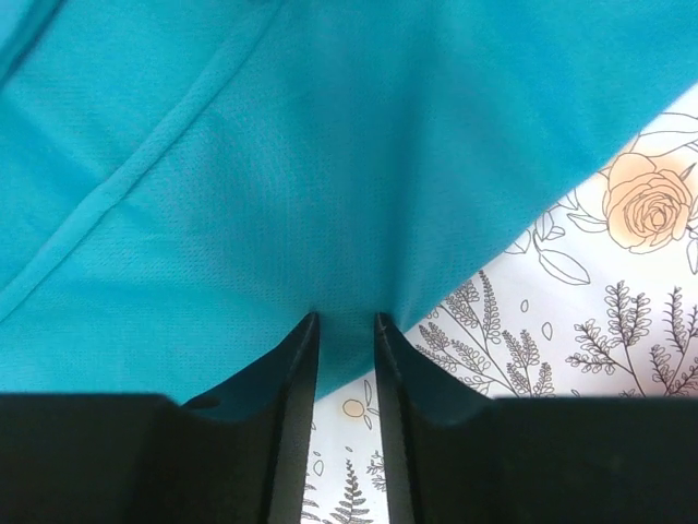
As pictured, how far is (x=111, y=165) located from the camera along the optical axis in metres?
0.13

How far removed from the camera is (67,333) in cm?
15.2

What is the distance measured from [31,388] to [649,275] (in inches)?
8.81

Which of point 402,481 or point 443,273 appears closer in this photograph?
point 402,481

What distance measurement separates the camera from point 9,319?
0.15 metres

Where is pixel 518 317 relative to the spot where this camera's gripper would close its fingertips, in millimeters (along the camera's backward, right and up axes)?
(0, 61, 2)

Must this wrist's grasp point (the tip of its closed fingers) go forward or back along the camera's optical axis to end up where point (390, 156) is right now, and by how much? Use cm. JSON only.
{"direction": "back", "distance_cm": 2.0}

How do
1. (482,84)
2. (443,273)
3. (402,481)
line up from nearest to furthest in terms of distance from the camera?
(402,481) → (482,84) → (443,273)

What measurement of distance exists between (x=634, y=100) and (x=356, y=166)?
3.20 inches

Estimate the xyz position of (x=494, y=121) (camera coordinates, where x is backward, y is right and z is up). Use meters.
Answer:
(-0.123, 0.042, 0.042)

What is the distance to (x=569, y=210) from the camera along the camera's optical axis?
0.14 m

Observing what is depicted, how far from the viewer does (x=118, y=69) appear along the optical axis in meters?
0.13

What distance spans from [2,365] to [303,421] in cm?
12.7

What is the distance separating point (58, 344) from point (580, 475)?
17.4 cm

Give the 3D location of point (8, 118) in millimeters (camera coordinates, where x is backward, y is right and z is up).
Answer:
(-131, -105, 46)

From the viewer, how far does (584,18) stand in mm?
113

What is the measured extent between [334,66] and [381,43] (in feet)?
0.05

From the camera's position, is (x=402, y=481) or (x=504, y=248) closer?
(x=402, y=481)

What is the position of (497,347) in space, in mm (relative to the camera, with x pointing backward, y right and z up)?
(-154, 53, -29)

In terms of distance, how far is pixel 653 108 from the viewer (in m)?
0.12

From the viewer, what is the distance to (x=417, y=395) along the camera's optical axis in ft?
0.25

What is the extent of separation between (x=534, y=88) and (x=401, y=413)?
98 mm

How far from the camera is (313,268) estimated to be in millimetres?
142

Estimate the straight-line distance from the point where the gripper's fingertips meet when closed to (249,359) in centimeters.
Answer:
3.7

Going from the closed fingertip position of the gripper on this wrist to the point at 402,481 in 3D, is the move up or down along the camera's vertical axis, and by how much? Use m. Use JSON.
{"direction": "down", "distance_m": 0.018}

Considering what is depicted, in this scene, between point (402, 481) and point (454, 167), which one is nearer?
point (402, 481)

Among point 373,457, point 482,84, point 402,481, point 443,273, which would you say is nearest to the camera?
point 402,481
